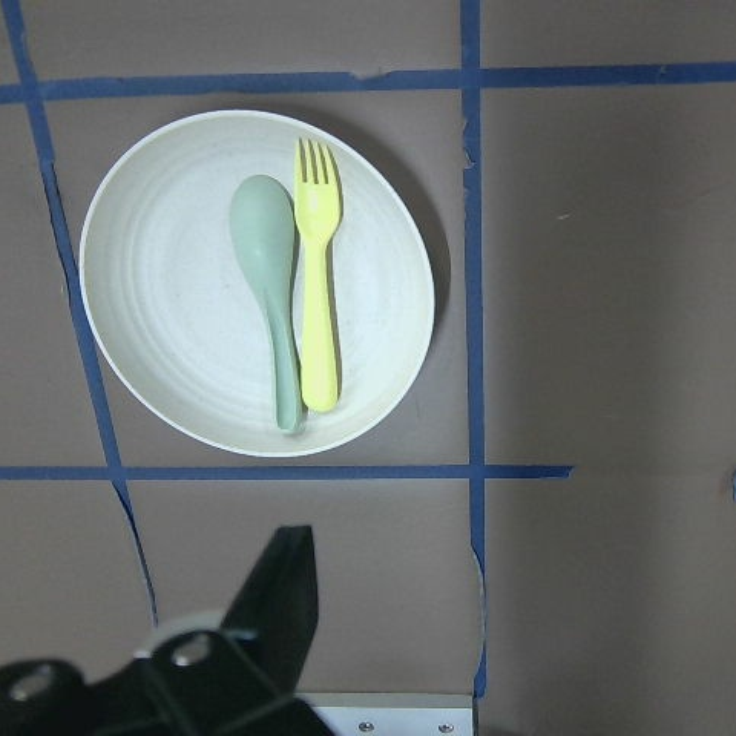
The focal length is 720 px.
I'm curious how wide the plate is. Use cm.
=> around 19.3 cm
